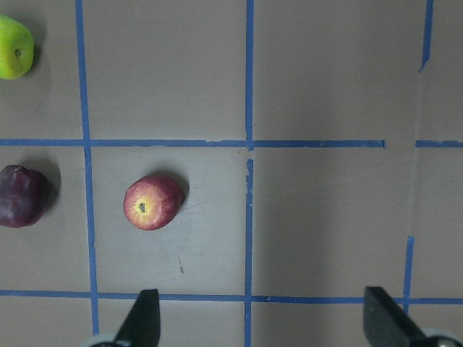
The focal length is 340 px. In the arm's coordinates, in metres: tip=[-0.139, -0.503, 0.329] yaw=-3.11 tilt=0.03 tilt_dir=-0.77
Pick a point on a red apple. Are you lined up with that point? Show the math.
Red apple: pixel (152, 202)
Spot straight below the gripper: (249, 193)
Error right in the picture ~ -0.126 m
Error up in the picture ~ -0.001 m
Picture right, in the arm's axes = (cos(yaw), sin(yaw)) = (cos(-3.11), sin(-3.11)) = (-1.000, -0.032)
Picture up, in the arm's axes = (-sin(yaw), cos(yaw)) = (0.032, -1.000)
Move = error right * picture right + error up * picture up = -0.126 * (-1.000, -0.032) + (-0.001) * (0.032, -1.000) = (0.126, 0.005) m
Target = tip + move = (-0.139, -0.503) + (0.126, 0.005) = (-0.013, -0.498) m
Distance to move = sqrt(0.126**2 + 0.005**2) = 0.126 m
Lined up (within 0.02 m)? 0.126 >= 0.02, so no
